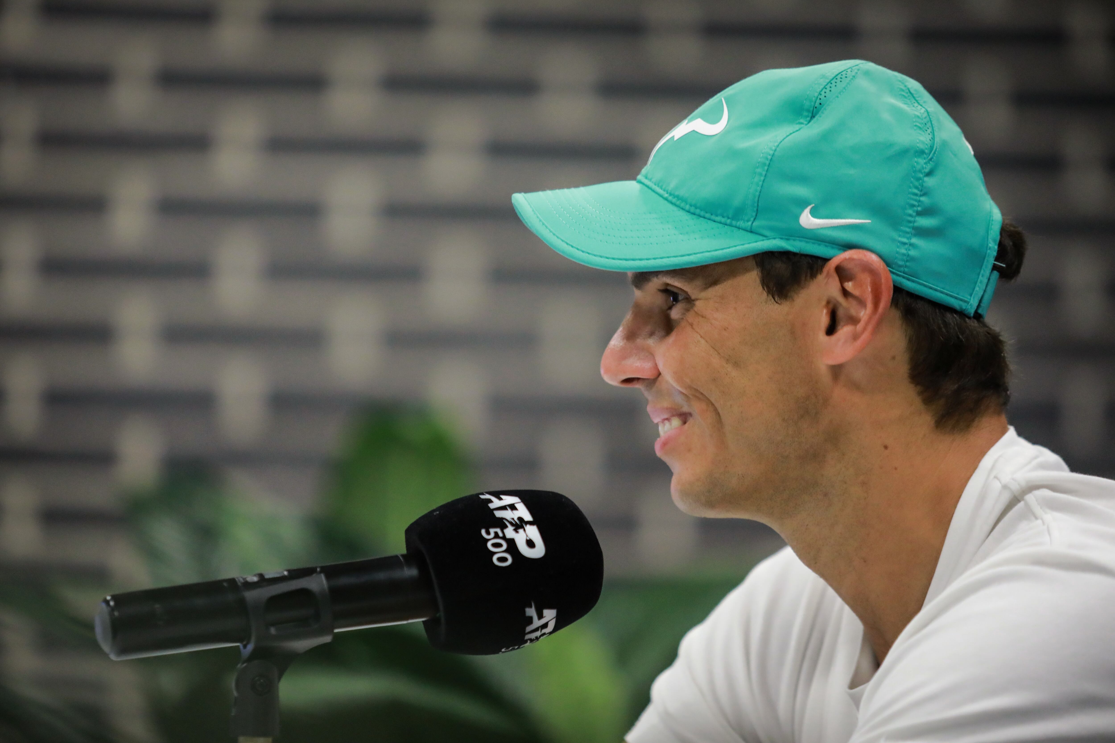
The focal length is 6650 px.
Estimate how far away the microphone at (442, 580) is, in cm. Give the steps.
Opposite edges: (110, 656), (589, 522)
Actual size across the line of sight ≈ 25.2 cm
Size in the image = √((589 - 110)² + (656 - 522)²) = 497 px
Depth = focal length · actual size / size in the image = 6650 · 25.2 / 497 = 337.2 cm
